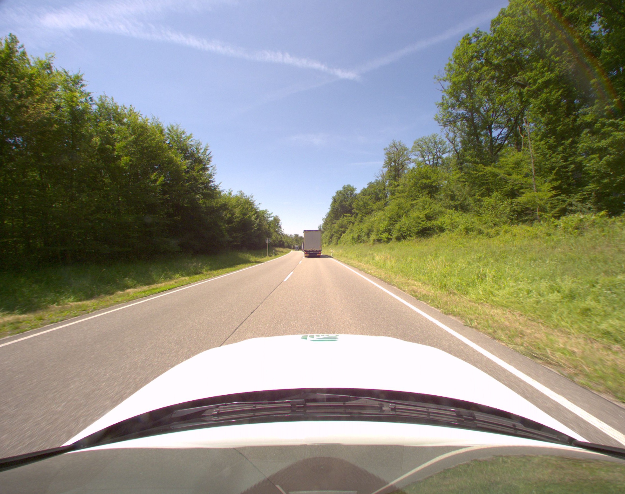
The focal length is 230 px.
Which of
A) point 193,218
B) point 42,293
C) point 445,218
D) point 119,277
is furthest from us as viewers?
point 193,218

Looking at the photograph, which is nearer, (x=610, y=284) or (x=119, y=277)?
(x=610, y=284)

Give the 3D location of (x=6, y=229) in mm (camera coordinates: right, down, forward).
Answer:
(-14593, -759, 10994)

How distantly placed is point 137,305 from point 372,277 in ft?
30.2

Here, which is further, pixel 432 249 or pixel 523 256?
pixel 432 249

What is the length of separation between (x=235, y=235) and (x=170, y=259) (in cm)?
1544

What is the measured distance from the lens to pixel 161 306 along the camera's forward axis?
6258 millimetres

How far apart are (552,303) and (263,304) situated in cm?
700

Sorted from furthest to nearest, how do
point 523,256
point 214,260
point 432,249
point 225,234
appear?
point 225,234
point 214,260
point 432,249
point 523,256

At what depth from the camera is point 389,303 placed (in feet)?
20.7

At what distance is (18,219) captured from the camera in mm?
10501

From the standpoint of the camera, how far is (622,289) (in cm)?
529

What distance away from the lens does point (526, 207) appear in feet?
57.7

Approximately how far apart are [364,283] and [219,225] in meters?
21.2

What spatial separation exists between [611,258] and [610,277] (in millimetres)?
1698

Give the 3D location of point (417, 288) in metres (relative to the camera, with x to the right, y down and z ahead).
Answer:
(3.64, 1.53, 8.41)

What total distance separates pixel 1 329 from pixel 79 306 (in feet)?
5.77

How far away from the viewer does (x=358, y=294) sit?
7481mm

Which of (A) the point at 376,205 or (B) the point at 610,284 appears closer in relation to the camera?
(B) the point at 610,284

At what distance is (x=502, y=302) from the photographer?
6.12m

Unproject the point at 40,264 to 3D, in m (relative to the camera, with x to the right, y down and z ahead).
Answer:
(-12.85, 0.87, 10.89)

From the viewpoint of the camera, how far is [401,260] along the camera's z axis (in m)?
17.9

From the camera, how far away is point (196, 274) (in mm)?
15214
